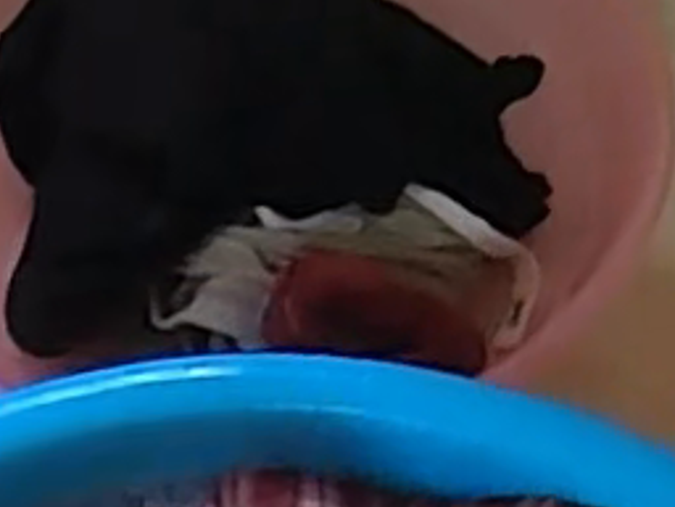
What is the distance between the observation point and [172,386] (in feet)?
1.75

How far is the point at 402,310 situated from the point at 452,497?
0.406ft

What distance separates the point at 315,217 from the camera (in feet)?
2.29

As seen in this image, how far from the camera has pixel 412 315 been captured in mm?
641

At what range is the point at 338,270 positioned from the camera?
0.64 meters

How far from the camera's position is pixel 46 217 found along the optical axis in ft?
2.33

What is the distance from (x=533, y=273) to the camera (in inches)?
29.84

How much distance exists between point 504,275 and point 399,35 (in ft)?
0.41

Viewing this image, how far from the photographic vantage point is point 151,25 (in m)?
0.75

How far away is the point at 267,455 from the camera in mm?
535

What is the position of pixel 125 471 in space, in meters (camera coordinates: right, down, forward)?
(-0.072, 0.074, 0.533)

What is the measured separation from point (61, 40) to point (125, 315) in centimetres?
14.4

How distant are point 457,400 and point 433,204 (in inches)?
7.77

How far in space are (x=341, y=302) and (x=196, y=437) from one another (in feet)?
0.41

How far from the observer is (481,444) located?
52.8 cm

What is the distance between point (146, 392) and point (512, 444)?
0.407 feet

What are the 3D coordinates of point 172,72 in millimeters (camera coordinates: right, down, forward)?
(-80, -87, 747)

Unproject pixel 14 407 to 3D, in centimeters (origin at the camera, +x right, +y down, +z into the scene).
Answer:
(-10.9, 5.2, 52.8)
